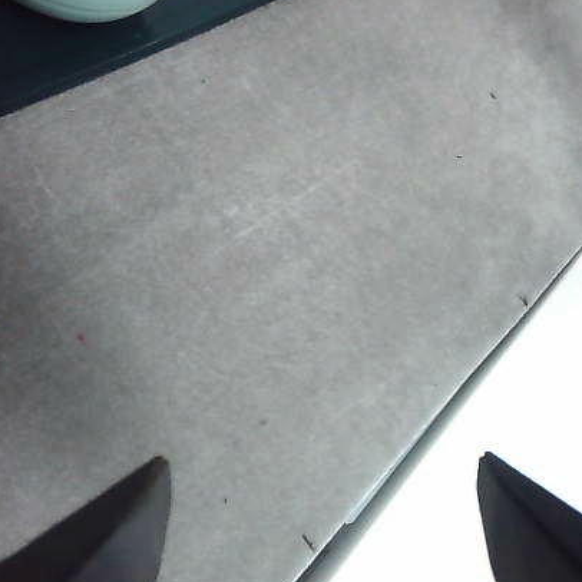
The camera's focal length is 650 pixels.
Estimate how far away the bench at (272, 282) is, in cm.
33.6
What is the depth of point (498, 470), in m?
0.110
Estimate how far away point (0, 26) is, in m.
0.308
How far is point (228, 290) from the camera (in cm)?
32.8
